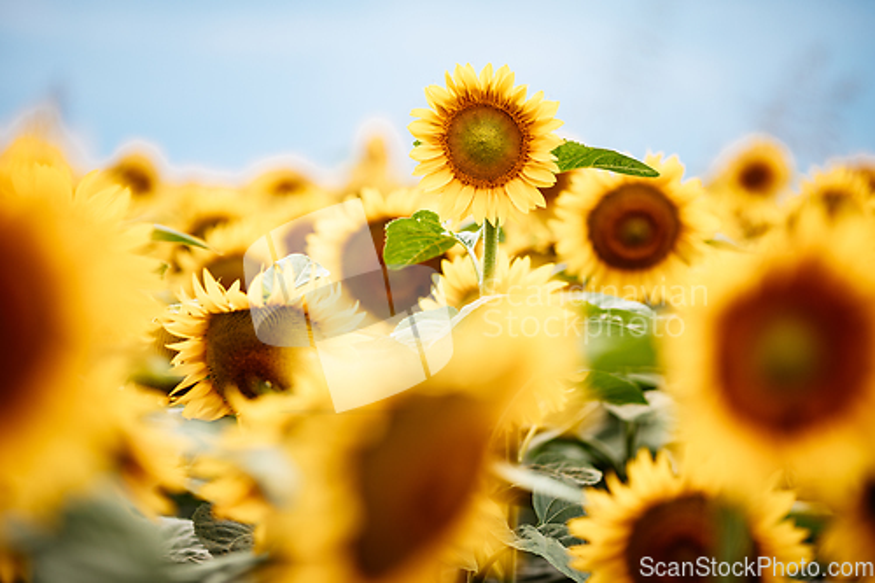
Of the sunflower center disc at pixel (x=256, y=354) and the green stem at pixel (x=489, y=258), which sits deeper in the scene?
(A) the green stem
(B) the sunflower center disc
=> A
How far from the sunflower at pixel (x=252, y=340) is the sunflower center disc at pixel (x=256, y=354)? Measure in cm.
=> 1.6 centimeters.
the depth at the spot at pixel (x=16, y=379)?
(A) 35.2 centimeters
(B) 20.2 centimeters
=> A
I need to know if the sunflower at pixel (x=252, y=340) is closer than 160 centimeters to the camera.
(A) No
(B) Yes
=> B
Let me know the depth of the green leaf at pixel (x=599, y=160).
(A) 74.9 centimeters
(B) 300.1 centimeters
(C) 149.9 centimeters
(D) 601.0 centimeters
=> A
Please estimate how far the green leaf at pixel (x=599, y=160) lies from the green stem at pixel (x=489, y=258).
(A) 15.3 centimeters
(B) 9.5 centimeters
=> A
